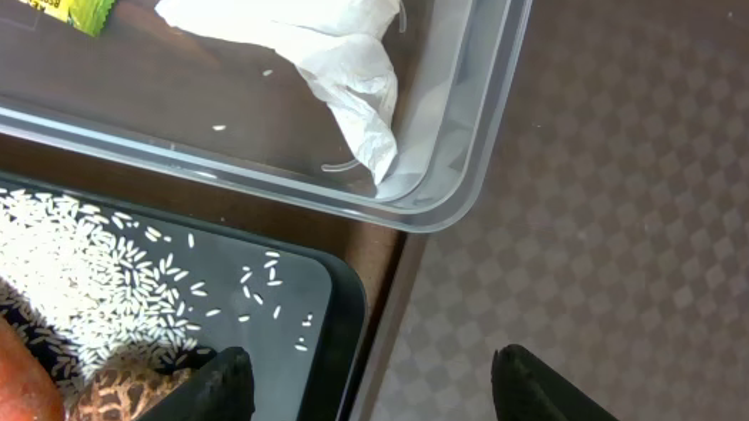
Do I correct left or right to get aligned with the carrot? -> left
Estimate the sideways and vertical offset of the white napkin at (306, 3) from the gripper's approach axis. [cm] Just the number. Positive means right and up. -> -3.0, 6.3
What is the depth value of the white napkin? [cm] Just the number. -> 20.5
